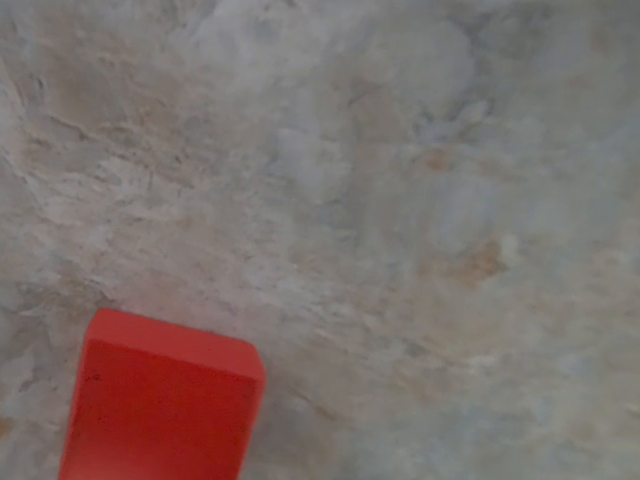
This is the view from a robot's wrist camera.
Operator: i need the depth for the surface at [350, 24]
Report lengths in cm.
Robot: 9
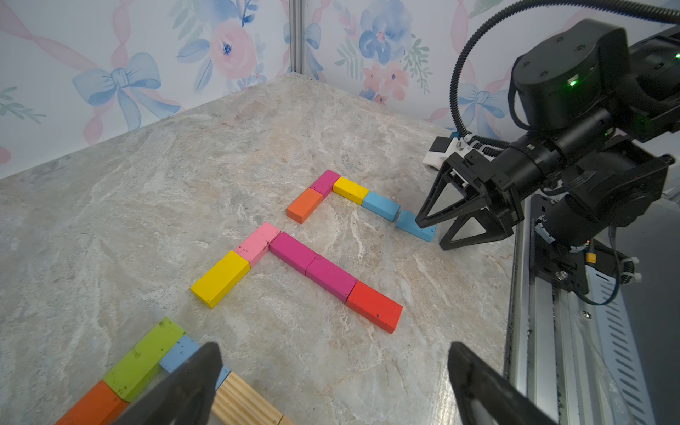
Operator: i need the depth for the surface at [112, 402]
Report lengths in cm.
Robot: 20
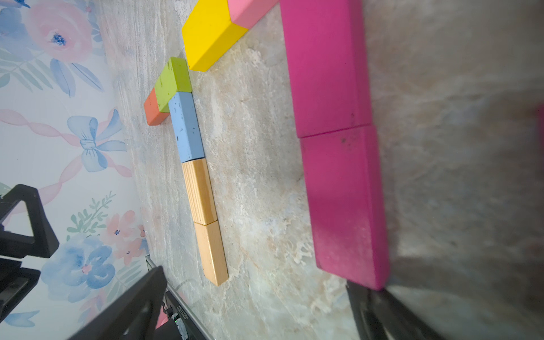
Operator: i need the depth for the surface at [456, 265]
Report lengths in cm.
Robot: 7
